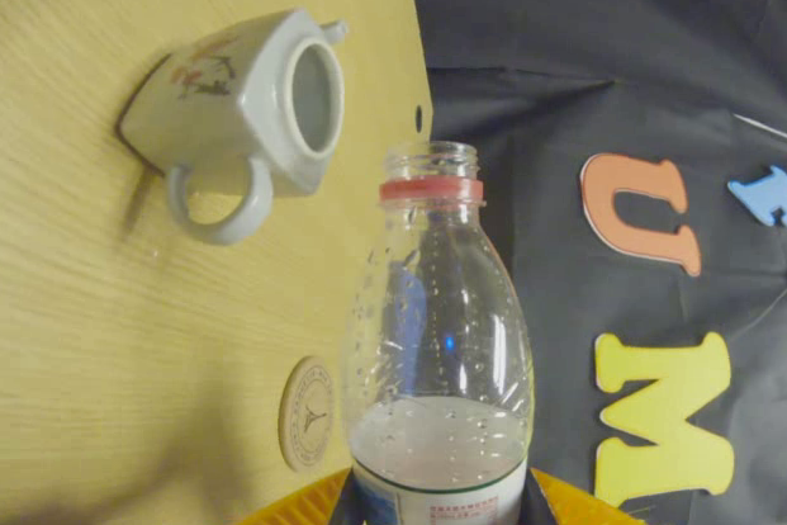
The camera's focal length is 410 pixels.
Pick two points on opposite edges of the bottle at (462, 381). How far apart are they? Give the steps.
True span ≈ 5.3 cm
Edge pixels: (345, 385), (533, 380)
Span in the image = sqrt((533 - 345)^2 + (385 - 380)^2) = 188 px
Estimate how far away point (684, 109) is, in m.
1.005
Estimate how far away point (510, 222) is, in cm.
77.6
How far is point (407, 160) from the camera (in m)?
0.109
